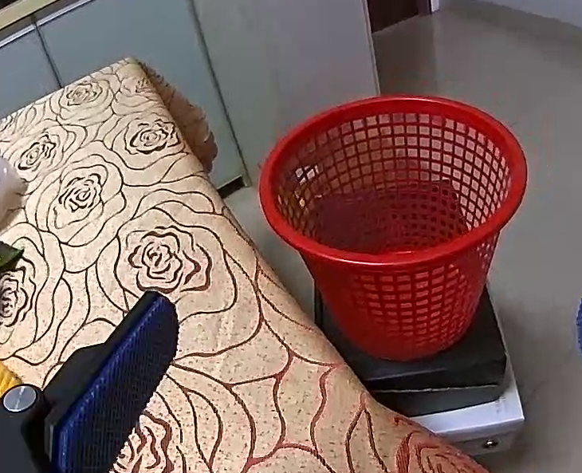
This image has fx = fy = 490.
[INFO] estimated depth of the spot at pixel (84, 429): 7.5 cm
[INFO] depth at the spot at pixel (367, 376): 45.0 cm
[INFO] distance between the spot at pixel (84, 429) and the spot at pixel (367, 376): 40.2 cm
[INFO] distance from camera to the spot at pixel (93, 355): 8.9 cm
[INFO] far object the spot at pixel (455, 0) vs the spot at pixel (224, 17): the spot at pixel (455, 0)
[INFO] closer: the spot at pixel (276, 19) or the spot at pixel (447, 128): the spot at pixel (447, 128)
